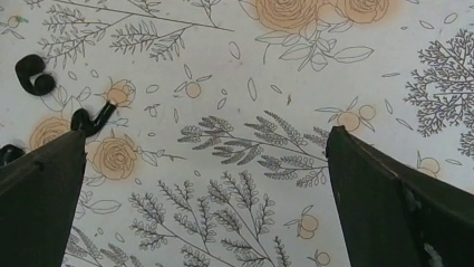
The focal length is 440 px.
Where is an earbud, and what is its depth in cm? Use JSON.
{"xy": [32, 65], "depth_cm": 27.6}
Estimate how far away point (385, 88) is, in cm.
23.5
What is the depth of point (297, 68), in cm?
24.6
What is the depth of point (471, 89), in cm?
22.5
